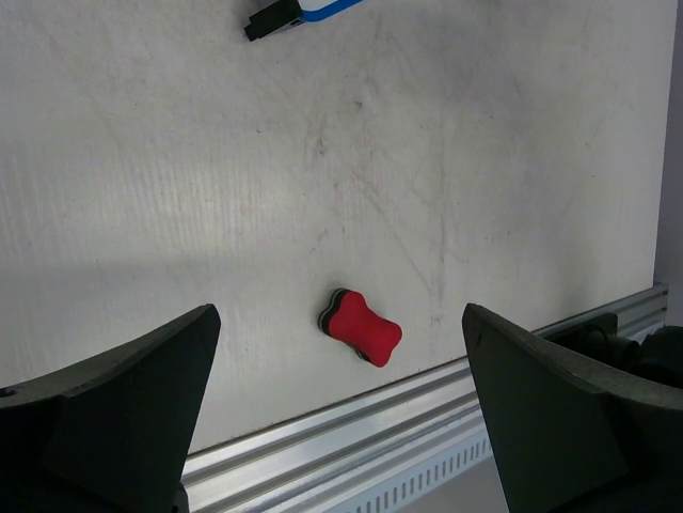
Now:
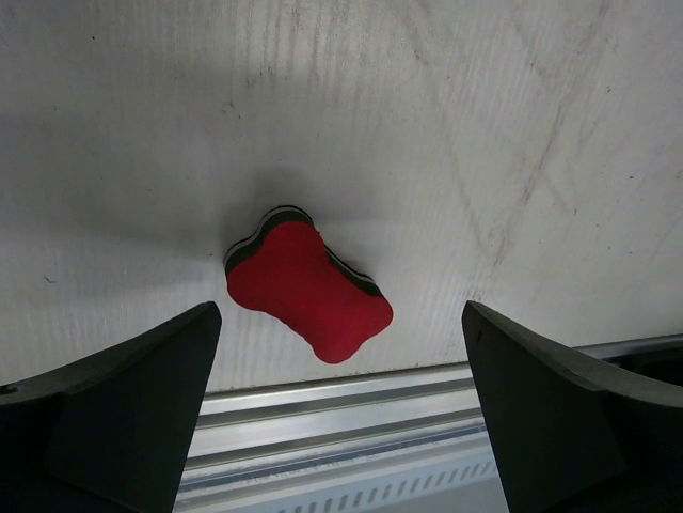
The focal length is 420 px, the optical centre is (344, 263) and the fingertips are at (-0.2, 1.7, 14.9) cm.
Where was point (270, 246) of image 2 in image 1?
[344, 305]
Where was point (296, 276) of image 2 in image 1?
[357, 317]
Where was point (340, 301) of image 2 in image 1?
[378, 327]
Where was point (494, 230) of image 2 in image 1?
[433, 280]
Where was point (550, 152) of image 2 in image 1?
[444, 236]
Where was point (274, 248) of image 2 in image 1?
[346, 305]
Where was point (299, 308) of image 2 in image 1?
[360, 335]
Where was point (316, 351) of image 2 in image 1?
[371, 360]
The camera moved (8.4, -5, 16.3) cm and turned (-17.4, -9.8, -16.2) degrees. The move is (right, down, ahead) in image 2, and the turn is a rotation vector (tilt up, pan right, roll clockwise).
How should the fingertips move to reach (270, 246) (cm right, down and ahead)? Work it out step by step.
In image 1: (344, 305)
Lens distortion: small
With the camera's turn undone = (344, 305) rotated by (17.4, 9.8, 16.2) degrees = (423, 186)
Disparity in x = 423 − 270 = 153 px
Pixels from centre = 423 − 344 = 79 px
Depth = (focal length × move right − pixels from centre × move ahead) ÷ disparity = (420 × 8.4 − 79 × 16.3) ÷ 153 = (3528 − 1287.7) ÷ 153 = 2240.3 ÷ 153 = 14.6 cm
Right of the camera = (x − centre x) × depth ÷ focal length = (270 − 344) × 14.6 ÷ 420 = -2.6 cm
Down from the camera = (y − centre y) × depth ÷ focal length = (246 − 263) × 14.6 ÷ 420 = -0.6 cm
Offset = (right, down, depth) − fingertips = (-2.6, -0.6, 14.6) − (-0.2, 1.7, 14.9) = (-2.4, -2.3, -0.3) cm
Between the fingers? no
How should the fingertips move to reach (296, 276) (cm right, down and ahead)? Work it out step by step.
In image 1: (357, 317)
Lens distortion: small
With the camera's turn undone = (357, 317) rotated by (17.4, 9.8, 16.2) degrees = (432, 202)
Disparity in x = 432 − 296 = 136 px
Pixels from centre = 432 − 344 = 88 px
Depth = (focal length × move right − pixels from centre × move ahead) ÷ disparity = (420 × 8.4 − 88 × 16.3) ÷ 136 = (3528 − 1434.4) ÷ 136 = 2093.6 ÷ 136 = 15.4 cm
Right of the camera = (x − centre x) × depth ÷ focal length = (296 − 344) × 15.4 ÷ 420 = -1.8 cm
Down from the camera = (y − centre y) × depth ÷ focal length = (276 − 263) × 15.4 ÷ 420 = 0.5 cm
Offset = (right, down, depth) − fingertips = (-1.8, 0.5, 15.4) − (-0.2, 1.7, 14.9) = (-1.6, -1.2, 0.5) cm
Between the fingers? maybe
